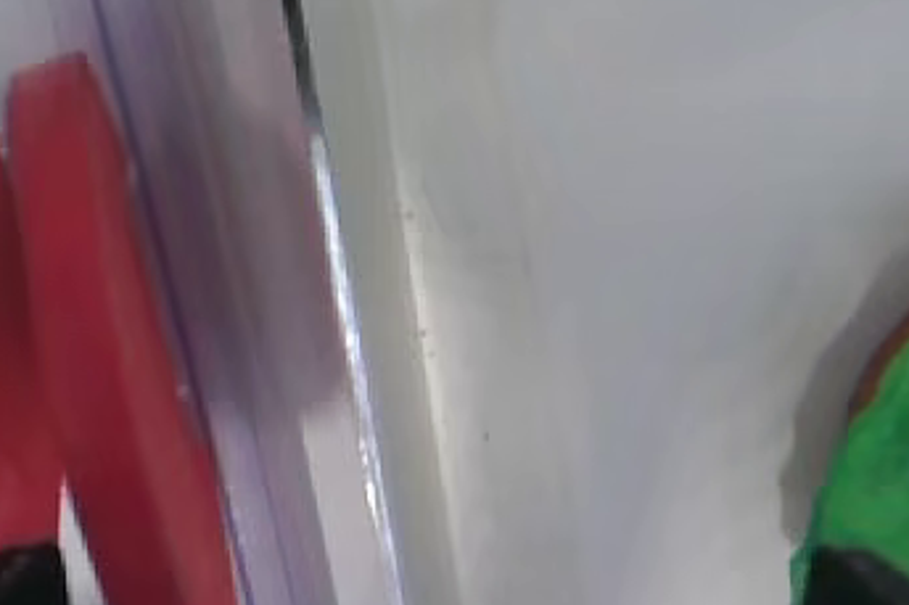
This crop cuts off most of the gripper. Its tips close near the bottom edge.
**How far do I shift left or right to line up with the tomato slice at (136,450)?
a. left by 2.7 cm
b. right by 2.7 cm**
a. left by 2.7 cm

